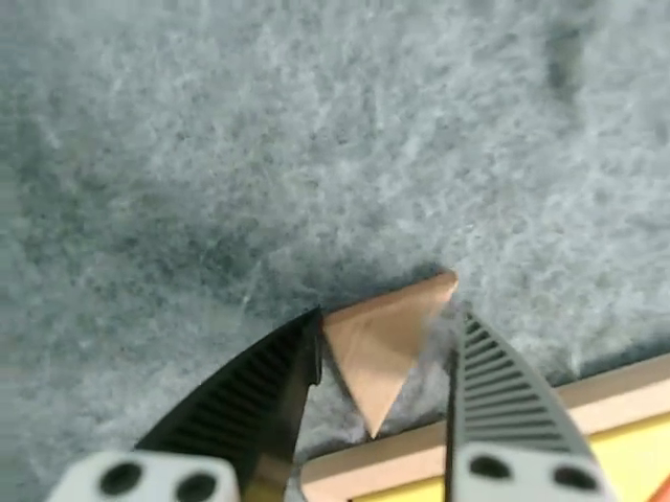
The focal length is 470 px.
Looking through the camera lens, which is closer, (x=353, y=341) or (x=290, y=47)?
(x=290, y=47)

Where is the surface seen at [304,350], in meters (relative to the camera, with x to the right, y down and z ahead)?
(-0.007, 0.023, 0.112)

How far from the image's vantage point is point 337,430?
129mm

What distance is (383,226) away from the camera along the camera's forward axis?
0.358 ft

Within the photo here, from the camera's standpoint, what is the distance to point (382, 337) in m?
0.118

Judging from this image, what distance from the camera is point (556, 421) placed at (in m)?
0.083

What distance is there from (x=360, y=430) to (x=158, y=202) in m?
0.080

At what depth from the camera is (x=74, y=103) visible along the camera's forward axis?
4.05 inches

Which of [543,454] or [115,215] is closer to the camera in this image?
[543,454]

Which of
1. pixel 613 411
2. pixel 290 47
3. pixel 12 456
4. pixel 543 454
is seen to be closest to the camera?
pixel 543 454

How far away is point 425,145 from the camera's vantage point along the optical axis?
0.102m

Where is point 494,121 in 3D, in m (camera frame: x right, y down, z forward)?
(0.034, -0.028, 0.100)

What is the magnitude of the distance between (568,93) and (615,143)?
0.015m

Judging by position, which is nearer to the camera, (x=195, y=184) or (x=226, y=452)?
(x=226, y=452)

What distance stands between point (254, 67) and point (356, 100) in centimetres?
2.2

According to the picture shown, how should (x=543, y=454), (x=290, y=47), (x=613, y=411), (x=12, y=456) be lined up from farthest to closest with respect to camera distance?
(x=12, y=456) → (x=613, y=411) → (x=290, y=47) → (x=543, y=454)

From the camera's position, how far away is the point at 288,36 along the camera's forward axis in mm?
96

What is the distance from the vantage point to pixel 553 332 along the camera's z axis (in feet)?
0.382

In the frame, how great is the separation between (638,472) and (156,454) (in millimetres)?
122

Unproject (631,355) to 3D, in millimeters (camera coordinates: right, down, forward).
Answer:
(74, 25, 117)

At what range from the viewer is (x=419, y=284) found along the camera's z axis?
11.4 centimetres

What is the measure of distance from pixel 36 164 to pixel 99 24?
3.5 cm

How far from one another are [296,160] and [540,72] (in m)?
0.053
